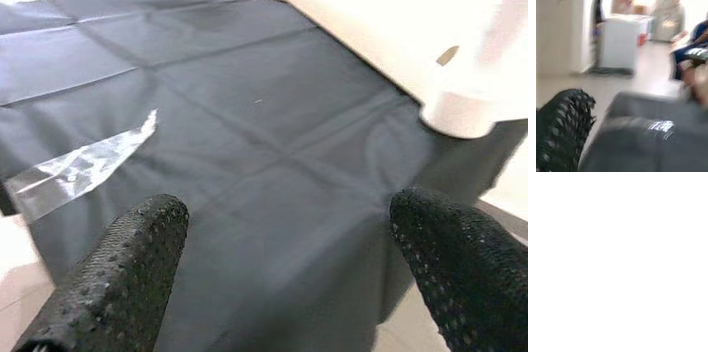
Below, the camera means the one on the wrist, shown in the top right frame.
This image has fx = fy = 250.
Operator: Work out which of the point at 667,106 and the point at 588,124 is closer to the camera.
Robot: The point at 588,124, by the look of it.
Operator: What's the range from the camera to the point at 645,150?
Robot: Maybe 61 centimeters.
Operator: Along the viewing direction, how far away is the point at 550,159?
Robot: 7 centimeters.
Operator: am i right that the point at 615,104 is further from camera than the point at 544,117
Robot: yes
